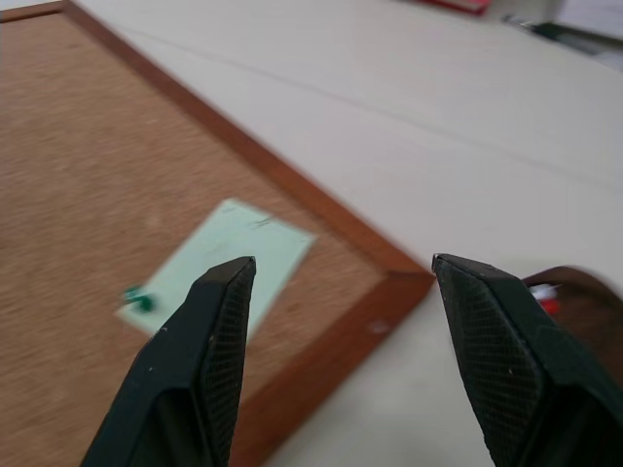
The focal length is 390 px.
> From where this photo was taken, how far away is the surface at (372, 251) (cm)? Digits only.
18.5
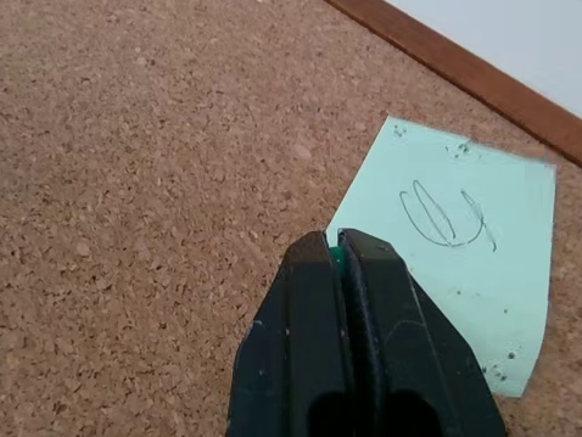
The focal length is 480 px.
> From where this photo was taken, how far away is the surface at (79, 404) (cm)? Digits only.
9.2
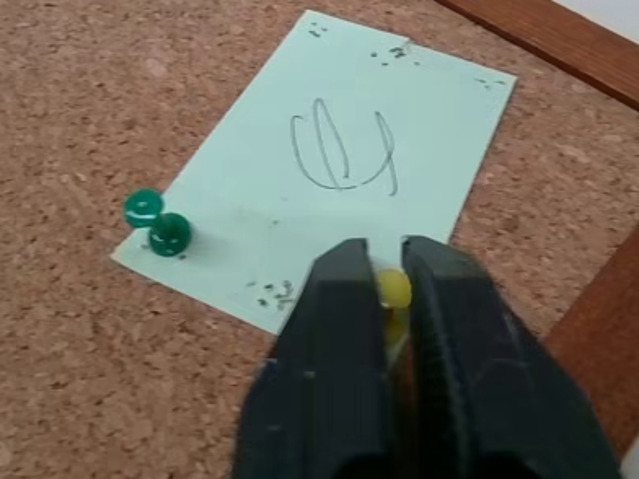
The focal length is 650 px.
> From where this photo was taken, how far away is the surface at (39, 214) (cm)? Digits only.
11.4
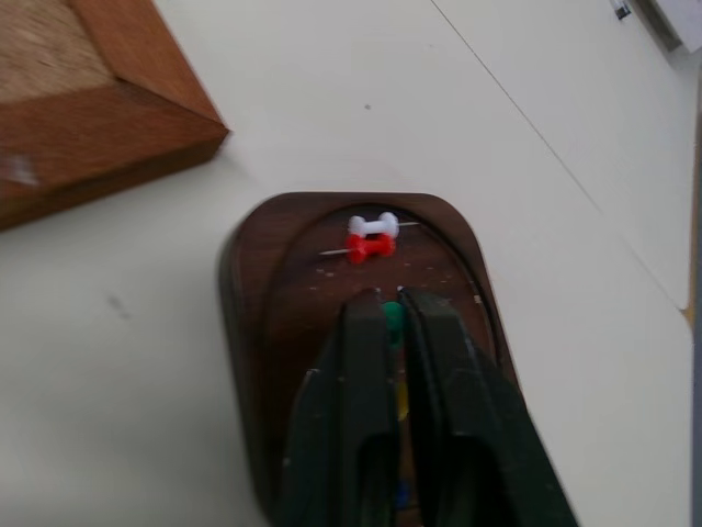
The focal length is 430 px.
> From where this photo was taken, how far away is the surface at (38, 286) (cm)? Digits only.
8.8
